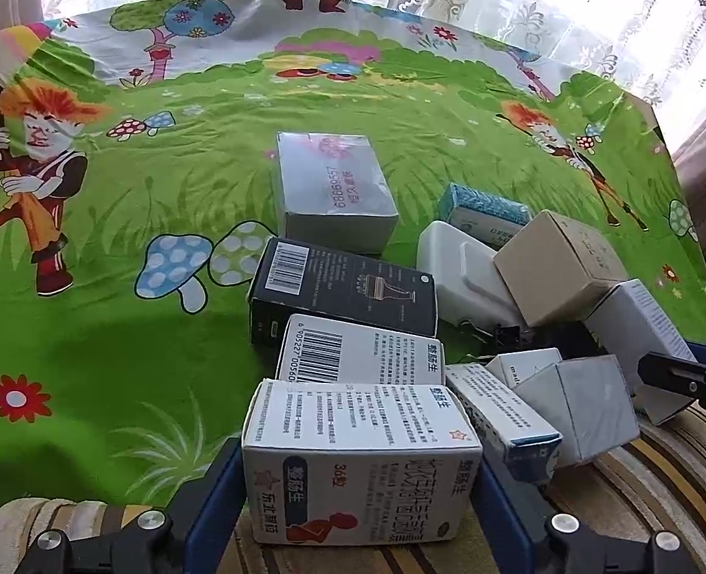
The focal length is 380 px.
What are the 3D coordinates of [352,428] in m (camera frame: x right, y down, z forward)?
(0.000, 0.039, 0.103)

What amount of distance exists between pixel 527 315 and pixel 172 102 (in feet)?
1.181

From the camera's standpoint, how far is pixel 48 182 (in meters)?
0.227

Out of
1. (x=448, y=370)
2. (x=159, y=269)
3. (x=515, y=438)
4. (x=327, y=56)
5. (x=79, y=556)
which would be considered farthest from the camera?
(x=327, y=56)

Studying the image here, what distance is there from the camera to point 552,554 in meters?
0.059

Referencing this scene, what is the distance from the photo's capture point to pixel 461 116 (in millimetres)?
410

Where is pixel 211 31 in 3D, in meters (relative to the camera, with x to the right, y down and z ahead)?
(-0.192, -0.361, 0.419)

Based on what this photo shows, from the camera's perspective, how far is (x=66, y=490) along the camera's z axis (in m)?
0.114

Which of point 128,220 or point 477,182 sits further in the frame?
point 477,182

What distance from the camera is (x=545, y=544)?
60 mm

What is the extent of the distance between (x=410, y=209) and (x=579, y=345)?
15.1 cm

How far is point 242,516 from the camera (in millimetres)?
107

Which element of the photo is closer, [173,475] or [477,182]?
[173,475]

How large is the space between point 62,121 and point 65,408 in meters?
0.289

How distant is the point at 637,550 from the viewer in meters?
0.054

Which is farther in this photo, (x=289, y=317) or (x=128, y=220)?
(x=128, y=220)

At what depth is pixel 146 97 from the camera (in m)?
0.321

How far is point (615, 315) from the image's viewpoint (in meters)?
0.188

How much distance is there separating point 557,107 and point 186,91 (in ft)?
1.817

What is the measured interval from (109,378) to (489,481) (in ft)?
0.569

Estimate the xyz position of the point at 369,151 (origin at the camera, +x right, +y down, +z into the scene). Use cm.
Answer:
(1.1, -9.3, 25.2)

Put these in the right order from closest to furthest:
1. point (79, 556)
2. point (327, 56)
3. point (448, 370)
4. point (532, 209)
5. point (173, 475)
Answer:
1. point (79, 556)
2. point (173, 475)
3. point (448, 370)
4. point (532, 209)
5. point (327, 56)

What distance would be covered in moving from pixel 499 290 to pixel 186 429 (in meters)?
0.187
